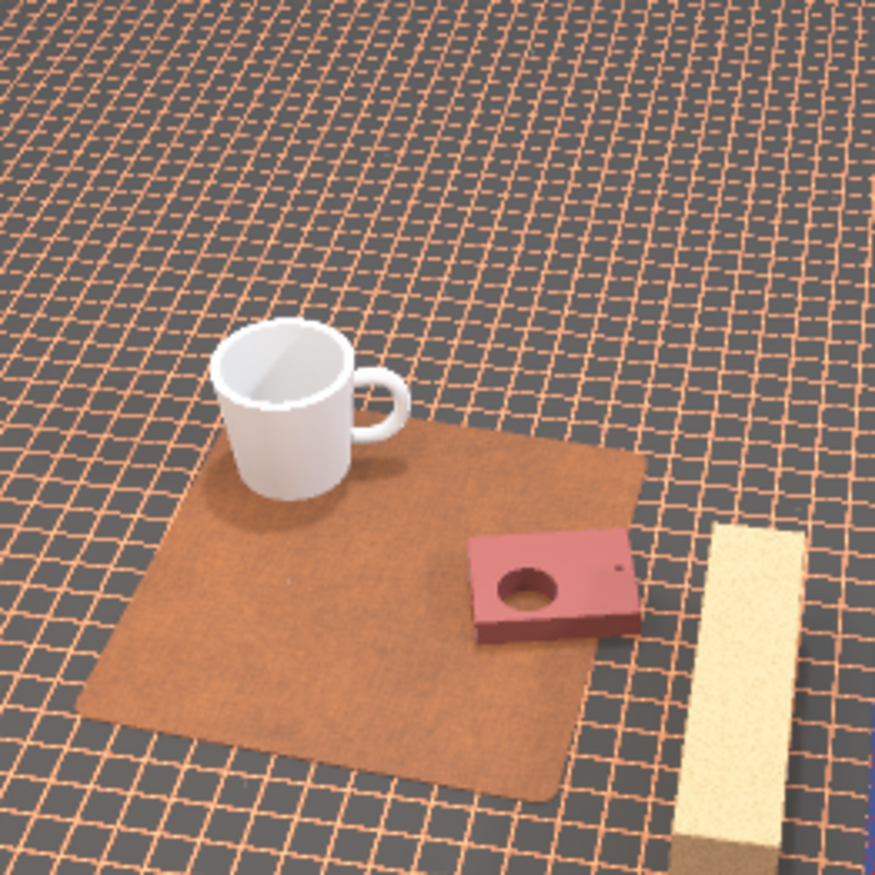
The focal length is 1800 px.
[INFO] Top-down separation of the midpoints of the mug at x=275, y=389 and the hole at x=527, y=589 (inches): 7 inches
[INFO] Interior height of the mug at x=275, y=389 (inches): 3 inches
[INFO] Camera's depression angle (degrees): 41 degrees
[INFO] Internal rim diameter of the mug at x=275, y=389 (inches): 3 inches
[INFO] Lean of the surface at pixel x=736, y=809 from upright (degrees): 90 degrees
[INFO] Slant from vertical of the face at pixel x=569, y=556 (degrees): 90 degrees
